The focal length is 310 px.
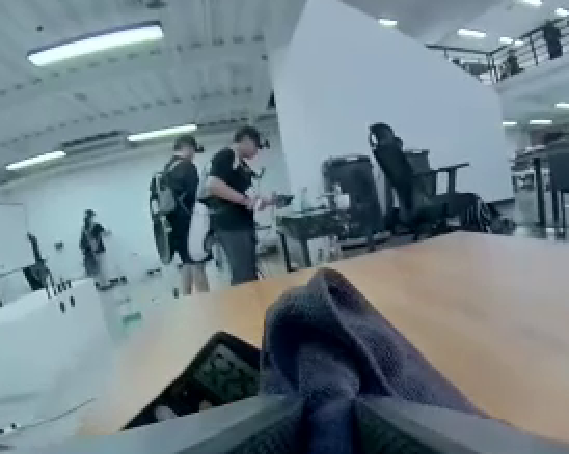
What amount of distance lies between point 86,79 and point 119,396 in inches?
157.86

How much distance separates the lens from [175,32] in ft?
9.721

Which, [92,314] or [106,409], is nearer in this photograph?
[106,409]

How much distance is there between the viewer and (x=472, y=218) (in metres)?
2.720

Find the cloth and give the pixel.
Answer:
[327,345]

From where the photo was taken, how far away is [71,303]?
9.089 feet

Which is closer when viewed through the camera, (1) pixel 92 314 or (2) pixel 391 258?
(2) pixel 391 258

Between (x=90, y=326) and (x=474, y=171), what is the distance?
214.34 inches

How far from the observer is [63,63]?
2932mm

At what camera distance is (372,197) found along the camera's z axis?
347.9cm

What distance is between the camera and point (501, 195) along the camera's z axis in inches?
172.27

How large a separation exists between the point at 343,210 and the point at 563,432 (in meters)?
1.767

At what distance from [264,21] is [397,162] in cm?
221.1

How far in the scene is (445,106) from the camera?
4.143 metres

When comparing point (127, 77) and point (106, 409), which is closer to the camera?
point (106, 409)

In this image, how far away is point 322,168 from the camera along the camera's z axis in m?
3.476

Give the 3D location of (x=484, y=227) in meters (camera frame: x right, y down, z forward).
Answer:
(1.950, -0.019, 2.678)

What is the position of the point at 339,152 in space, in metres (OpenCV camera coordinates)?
(0.623, -0.873, 3.542)
